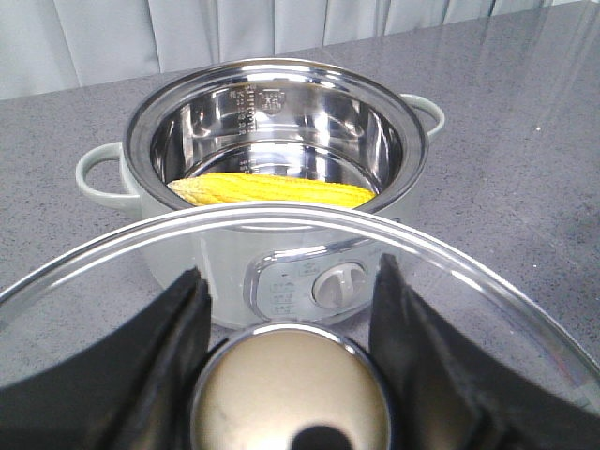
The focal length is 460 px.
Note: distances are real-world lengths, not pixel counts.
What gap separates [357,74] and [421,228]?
0.554 feet

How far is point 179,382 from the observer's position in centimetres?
9.2

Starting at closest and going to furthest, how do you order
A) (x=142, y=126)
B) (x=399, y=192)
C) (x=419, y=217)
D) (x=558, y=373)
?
(x=558, y=373), (x=399, y=192), (x=142, y=126), (x=419, y=217)

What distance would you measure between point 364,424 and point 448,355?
2.2 cm

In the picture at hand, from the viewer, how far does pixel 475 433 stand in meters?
0.068

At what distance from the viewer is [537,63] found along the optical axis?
2.561 ft

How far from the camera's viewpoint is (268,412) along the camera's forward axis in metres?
0.089

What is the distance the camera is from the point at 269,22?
29.29 inches

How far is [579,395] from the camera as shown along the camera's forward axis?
0.142m

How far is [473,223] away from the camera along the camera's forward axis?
48.3 centimetres

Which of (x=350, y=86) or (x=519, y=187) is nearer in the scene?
(x=350, y=86)

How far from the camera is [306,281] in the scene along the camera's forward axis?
0.296 m

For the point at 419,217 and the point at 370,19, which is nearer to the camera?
the point at 419,217

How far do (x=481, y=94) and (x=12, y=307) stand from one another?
27.09 inches

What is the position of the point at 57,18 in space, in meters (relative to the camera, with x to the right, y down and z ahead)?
(-0.312, -0.239, 0.595)

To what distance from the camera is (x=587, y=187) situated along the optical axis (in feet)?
1.754

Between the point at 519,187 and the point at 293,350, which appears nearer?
the point at 293,350

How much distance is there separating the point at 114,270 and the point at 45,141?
243 mm

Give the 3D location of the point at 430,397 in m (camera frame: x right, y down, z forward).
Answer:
(0.023, 0.035, 0.083)

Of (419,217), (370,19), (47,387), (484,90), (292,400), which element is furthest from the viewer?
(370,19)

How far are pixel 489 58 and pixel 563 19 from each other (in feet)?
0.948

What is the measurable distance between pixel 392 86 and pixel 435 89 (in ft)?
0.213

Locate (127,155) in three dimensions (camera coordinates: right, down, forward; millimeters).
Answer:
(-124, -35, 329)
